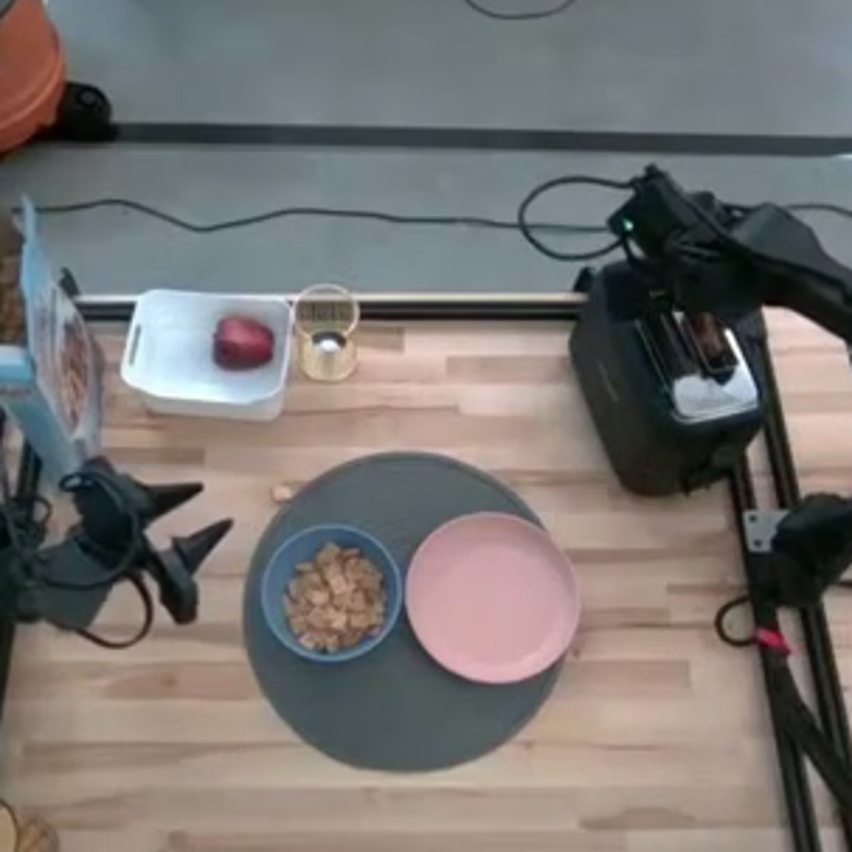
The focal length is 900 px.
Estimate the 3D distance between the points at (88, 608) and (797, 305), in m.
0.62
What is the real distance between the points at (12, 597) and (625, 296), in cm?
65.1
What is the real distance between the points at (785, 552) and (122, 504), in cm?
66.0
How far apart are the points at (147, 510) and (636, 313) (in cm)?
52.9
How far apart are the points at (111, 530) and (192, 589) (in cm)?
8.7
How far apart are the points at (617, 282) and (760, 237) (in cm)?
20.4
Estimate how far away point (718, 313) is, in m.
0.80
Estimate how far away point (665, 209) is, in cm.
79.6
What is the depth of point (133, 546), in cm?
79.9
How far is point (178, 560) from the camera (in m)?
0.80
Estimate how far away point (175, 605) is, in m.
0.78
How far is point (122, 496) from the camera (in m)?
0.77
